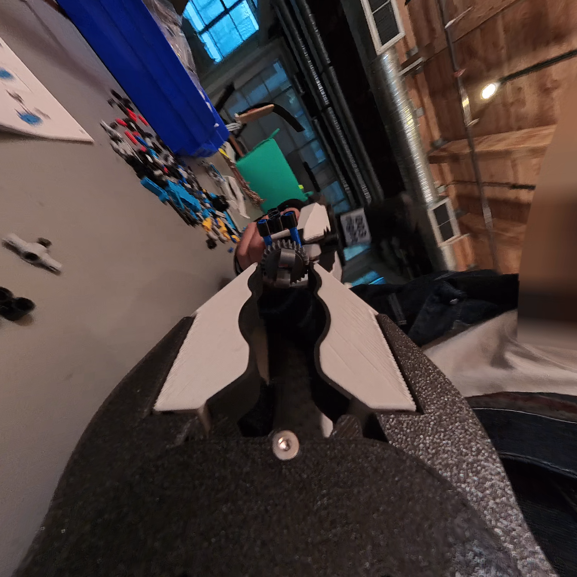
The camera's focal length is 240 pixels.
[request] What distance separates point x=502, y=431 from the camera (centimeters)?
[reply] 19.8 cm
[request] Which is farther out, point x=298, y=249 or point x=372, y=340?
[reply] point x=298, y=249
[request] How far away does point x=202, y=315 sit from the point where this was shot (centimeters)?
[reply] 9.3 cm
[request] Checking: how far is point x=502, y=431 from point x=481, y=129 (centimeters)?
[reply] 427.4 cm
